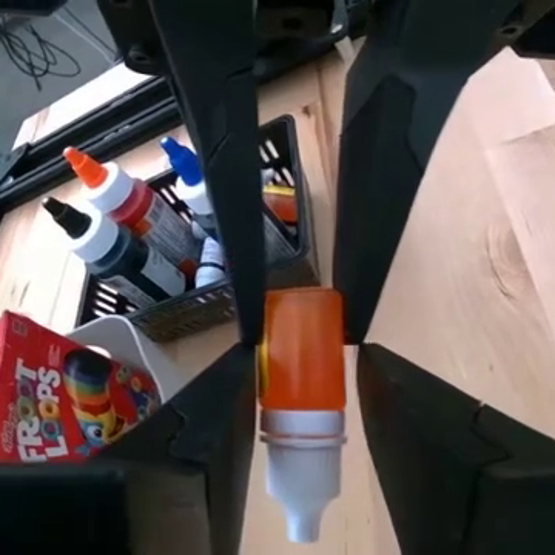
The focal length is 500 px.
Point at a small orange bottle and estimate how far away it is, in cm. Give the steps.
Pixel: (299, 353)
Opposite edges: (261, 416), (342, 413)
Size in pixels = sqrt((342 - 261)**2 + (416 - 413)**2) = 81 px
True size ~ 1.6 cm
Depth = focal length * true size / size in pixels = 500 * 1.6 / 81 = 9.9 cm
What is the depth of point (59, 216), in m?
0.261
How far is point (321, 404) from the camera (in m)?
0.094
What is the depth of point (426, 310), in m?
0.258
